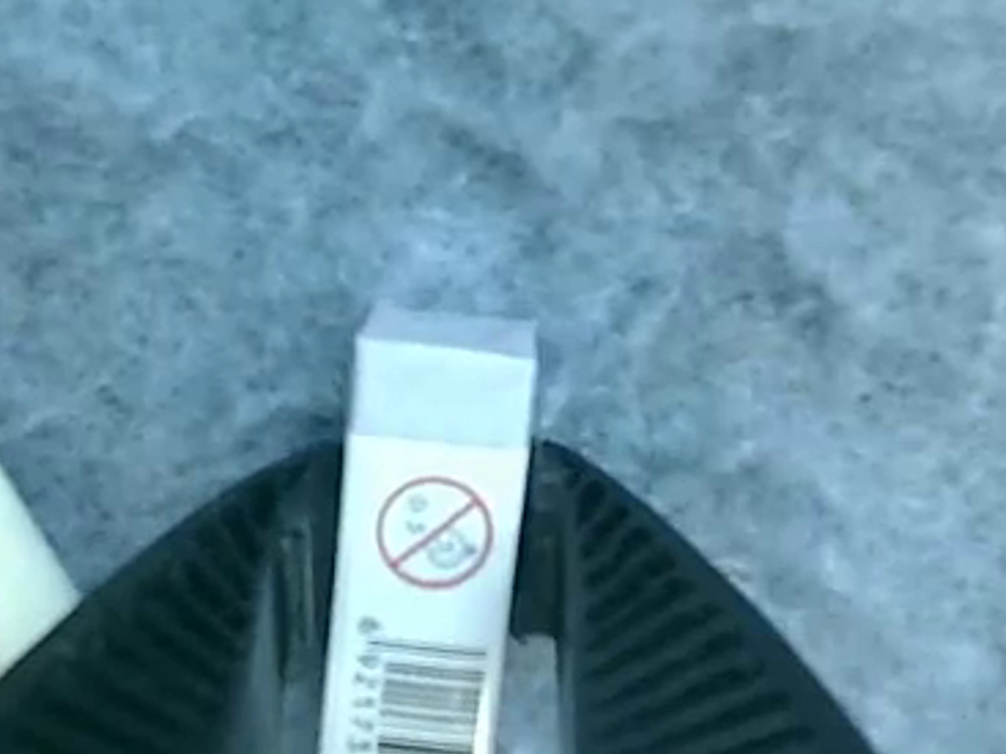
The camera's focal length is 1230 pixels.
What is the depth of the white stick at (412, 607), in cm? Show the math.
Real size ≈ 1.5 cm
Edge pixels: (329, 600), (509, 617)
Size in pixels = √((509 - 329)² + (617 - 600)²) = 181 px
Depth = focal length · real size / size in pixels = 1230 · 1.5 / 181 = 10.2 cm
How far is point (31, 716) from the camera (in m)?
0.09
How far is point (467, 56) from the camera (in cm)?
11.4
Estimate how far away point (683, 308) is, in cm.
11.8
